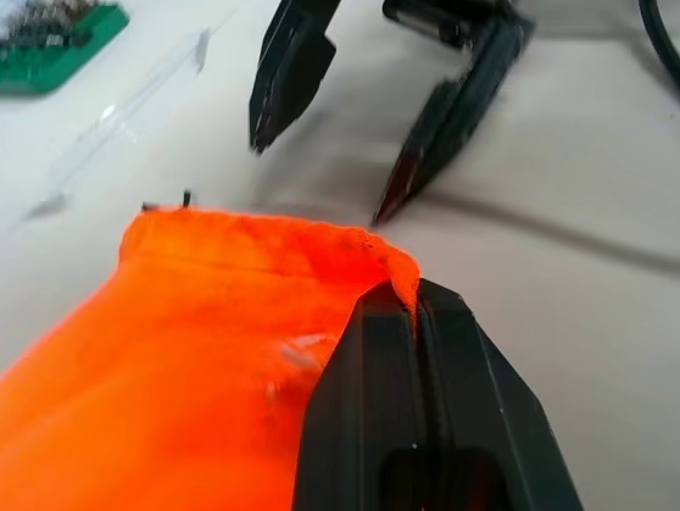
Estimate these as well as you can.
what is distance of point <635, 12> to the camera
(Unit: cm) 18.0 cm
Looking at this photo, what's the depth of point <21, 498> in cm? 14.4 cm
29 cm: is point <460, 21> farther than that from the camera? No
From this vantage point, how far off is point <458, 244> in cm? 14.6 cm
Looking at this photo, would you say point <421, 133> is nearer to the camera than point <466, 343>? No
